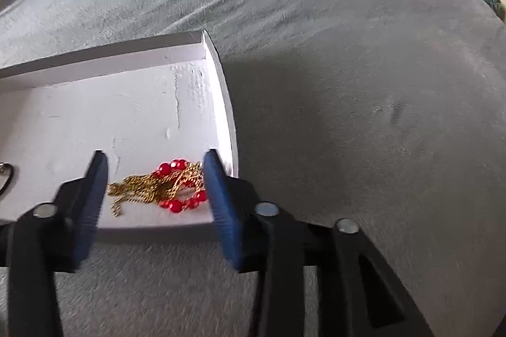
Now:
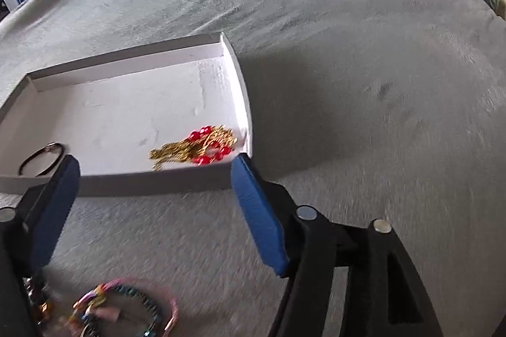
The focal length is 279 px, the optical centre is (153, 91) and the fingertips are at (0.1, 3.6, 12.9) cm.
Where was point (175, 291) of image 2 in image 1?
out of view
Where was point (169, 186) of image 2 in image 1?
[131, 234]
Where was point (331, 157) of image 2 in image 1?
[337, 201]
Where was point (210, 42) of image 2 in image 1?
[189, 42]
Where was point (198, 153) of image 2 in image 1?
[167, 194]
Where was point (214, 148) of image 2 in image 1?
[187, 189]
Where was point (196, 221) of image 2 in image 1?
[163, 282]
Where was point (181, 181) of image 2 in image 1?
[146, 229]
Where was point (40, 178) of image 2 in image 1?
out of view
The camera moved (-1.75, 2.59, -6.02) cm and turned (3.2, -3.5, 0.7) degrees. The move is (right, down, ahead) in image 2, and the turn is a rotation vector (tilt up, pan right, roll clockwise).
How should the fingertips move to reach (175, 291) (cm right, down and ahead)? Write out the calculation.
Same point in image 1: out of view, so can't triangulate
Depth ≈ 15.5 cm
Right of the camera ≈ 1.5 cm
Down from the camera ≈ 13.8 cm
From the fingertips = (right, down, depth) − fingertips = (1.5, 13.8, 15.5) − (0.1, 3.6, 12.9) = (1.4, 10.2, 2.6) cm
Is that point where the fingertips would close? no
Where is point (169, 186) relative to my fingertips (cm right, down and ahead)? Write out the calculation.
Same point in image 1: (131, 234)
Lens distortion: too large to triangulate
Depth ≈ 21.0 cm
Right of the camera ≈ 1.3 cm
Down from the camera ≈ 7.5 cm
From the fingertips = (right, down, depth) − fingertips = (1.3, 7.5, 21.0) − (0.1, 3.6, 12.9) = (1.2, 3.9, 8.1) cm
Is that point where the fingertips would close? no
